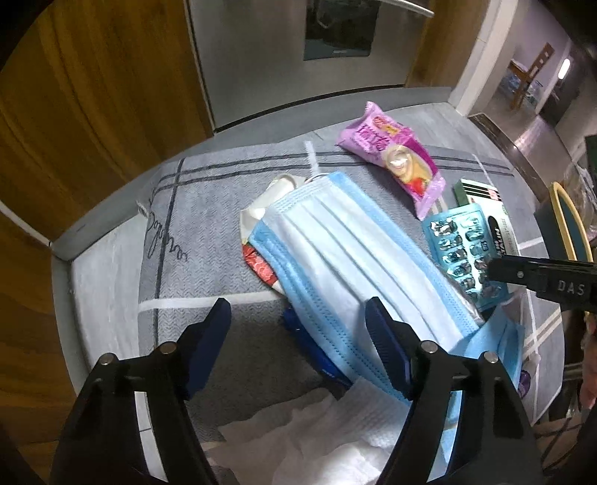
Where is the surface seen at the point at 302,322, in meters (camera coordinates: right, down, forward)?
(0.004, 0.043, 0.123)

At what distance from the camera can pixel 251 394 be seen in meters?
0.128

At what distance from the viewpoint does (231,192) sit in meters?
0.192

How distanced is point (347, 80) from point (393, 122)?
39.7 centimetres

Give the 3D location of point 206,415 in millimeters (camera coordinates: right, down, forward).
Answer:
(-61, 117, 117)

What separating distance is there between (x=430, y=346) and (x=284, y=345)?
99mm

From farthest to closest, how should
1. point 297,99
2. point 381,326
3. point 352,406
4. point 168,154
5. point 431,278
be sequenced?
point 297,99
point 168,154
point 431,278
point 352,406
point 381,326

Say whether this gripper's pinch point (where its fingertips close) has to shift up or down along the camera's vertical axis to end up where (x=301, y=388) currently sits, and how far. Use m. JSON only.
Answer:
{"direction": "down", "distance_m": 0.061}

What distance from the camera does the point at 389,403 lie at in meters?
0.106

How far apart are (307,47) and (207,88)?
0.676 ft

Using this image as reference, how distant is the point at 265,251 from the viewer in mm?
140

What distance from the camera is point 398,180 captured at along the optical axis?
18.2 cm

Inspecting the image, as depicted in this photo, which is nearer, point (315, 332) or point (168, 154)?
point (315, 332)

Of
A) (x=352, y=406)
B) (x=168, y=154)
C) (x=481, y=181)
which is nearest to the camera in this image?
(x=352, y=406)

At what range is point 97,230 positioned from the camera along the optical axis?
389 mm

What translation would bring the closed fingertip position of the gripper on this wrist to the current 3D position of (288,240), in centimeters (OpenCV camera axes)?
(-0.3, -3.7, 0.2)

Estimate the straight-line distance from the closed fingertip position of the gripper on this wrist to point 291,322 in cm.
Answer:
1.1

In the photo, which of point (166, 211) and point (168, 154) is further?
point (168, 154)

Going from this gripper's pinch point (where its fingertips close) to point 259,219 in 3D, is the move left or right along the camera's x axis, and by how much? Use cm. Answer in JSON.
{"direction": "left", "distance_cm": 2.3}

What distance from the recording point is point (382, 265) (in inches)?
5.02

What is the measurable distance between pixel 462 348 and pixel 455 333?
0.040 ft

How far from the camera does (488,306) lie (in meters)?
0.140

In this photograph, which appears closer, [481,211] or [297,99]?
[481,211]

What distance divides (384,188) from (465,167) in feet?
0.473

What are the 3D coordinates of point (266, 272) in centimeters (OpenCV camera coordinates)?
(-1.9, 1.8, 14.9)

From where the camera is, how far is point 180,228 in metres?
0.175

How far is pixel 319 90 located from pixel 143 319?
0.540 meters
